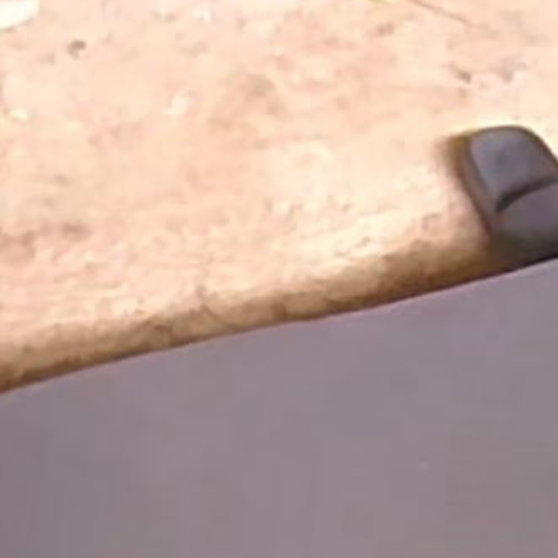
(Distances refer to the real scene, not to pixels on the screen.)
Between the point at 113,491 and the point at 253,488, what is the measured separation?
3.59 inches

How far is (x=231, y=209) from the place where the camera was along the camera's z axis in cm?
124.0

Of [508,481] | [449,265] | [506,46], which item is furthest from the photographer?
[506,46]

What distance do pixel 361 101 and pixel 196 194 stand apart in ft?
0.682

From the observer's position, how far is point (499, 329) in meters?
0.843

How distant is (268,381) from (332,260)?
0.323 m

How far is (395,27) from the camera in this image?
143.6cm

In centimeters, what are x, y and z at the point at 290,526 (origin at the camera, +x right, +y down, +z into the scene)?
(0.7, 15.6, 81.5)

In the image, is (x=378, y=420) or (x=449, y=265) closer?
(x=378, y=420)

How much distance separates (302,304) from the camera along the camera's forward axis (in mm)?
1150

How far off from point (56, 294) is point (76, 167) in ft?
0.554

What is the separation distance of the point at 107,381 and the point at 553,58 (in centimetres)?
68.6

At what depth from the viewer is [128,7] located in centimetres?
150.8

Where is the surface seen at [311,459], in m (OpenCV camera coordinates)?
(0.021, 0.117, 0.842)

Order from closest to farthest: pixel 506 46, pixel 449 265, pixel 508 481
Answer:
1. pixel 508 481
2. pixel 449 265
3. pixel 506 46

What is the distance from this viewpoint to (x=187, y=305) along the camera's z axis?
1.163m

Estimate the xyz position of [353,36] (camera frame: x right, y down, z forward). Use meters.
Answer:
(0.081, -0.263, 1.426)

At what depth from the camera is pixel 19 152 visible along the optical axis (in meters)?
1.336

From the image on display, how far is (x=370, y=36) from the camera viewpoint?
142.5 centimetres

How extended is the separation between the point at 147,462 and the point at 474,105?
2.019ft

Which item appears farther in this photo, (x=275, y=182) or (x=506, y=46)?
(x=506, y=46)

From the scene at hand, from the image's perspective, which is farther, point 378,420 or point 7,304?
point 7,304

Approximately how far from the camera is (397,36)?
1424 millimetres
